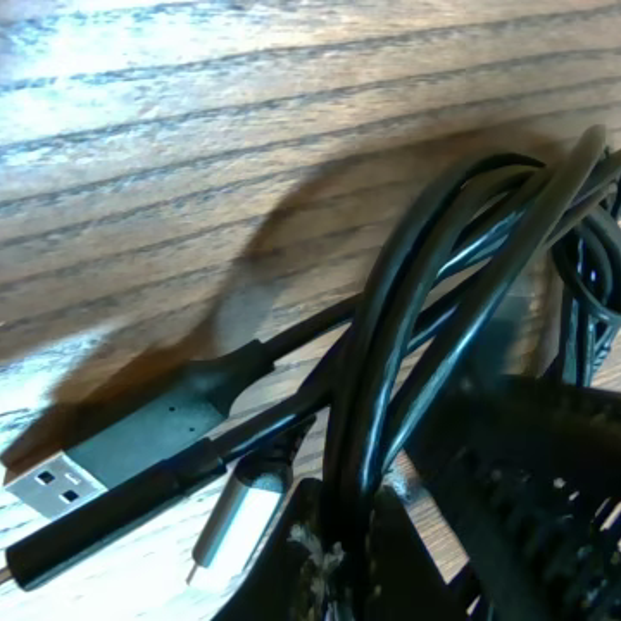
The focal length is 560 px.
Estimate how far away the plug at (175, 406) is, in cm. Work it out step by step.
Real size ≈ 5.2 cm
Edges: (16, 495), (269, 354)
Size in pixels = √((269 − 16)² + (495 − 354)²) = 290 px
Depth = focal length × real size / size in pixels = 560 × 5.2 / 290 = 10.0 cm
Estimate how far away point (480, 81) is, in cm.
12.2
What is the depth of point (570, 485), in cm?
10.3
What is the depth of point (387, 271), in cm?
8.8
